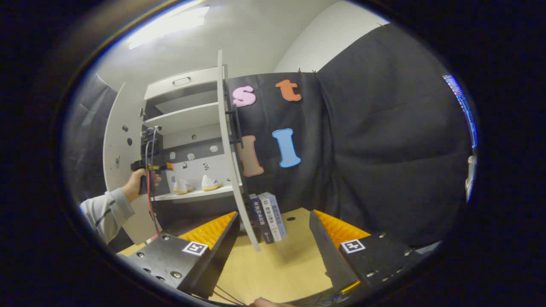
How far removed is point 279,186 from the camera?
94.9 cm

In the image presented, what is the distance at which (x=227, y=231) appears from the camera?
3.91 inches

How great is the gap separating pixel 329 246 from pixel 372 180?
87.7cm

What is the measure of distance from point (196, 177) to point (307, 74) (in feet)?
4.438

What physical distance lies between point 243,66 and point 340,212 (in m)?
2.886

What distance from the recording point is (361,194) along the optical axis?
2.576 feet

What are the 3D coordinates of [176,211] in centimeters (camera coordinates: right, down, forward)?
(-60.6, 38.9, 62.4)

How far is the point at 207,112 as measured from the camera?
622 mm

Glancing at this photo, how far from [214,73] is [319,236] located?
0.853 m

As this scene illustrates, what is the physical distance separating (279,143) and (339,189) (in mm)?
639

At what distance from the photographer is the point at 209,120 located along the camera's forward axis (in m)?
0.721

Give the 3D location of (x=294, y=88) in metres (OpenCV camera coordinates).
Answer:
(0.181, -0.665, 1.031)

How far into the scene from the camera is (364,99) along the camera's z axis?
677 mm

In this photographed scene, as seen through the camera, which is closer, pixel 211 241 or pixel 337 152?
pixel 211 241

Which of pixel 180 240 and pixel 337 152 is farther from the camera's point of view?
pixel 337 152

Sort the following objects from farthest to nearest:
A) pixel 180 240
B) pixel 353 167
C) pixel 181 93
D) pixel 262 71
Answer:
pixel 262 71
pixel 353 167
pixel 181 93
pixel 180 240

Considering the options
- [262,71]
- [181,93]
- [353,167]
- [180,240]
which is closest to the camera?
[180,240]

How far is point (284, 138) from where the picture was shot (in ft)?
3.189

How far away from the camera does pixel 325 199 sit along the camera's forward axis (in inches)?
39.46

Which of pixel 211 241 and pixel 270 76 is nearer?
pixel 211 241

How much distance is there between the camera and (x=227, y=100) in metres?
0.556

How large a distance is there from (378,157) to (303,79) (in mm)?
978

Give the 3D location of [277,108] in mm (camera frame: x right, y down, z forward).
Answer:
(24, -421, 995)
